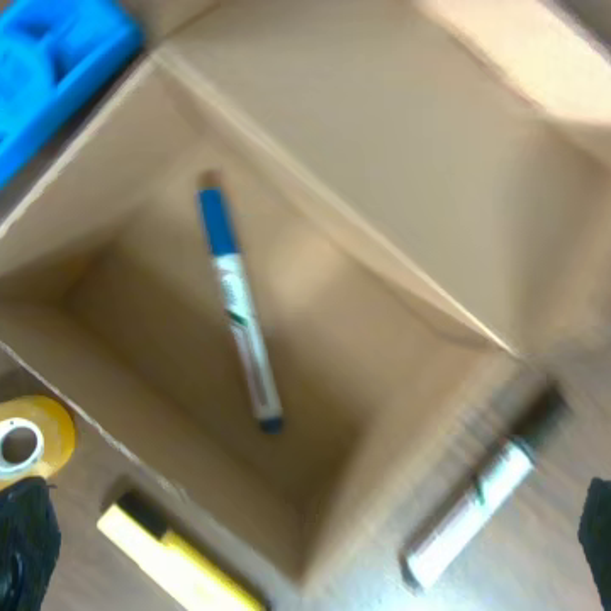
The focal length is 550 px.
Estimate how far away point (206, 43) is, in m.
0.225
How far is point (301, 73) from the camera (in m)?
0.238
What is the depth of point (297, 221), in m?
0.319
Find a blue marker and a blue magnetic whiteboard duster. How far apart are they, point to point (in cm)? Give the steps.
Blue marker: at (214, 206), depth ~ 31.3 cm
Blue magnetic whiteboard duster: at (55, 44), depth ~ 29.6 cm
Difference in the image plane ~ 11.9 cm
Depth difference = 31.3 - 29.6 = 1.7 cm
Distance = sqrt(difference in the image plane**2 + depth difference**2) = sqrt(11.9**2 + 1.7**2) = 12.0 cm
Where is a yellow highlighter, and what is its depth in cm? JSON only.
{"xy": [172, 562], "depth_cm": 31.1}
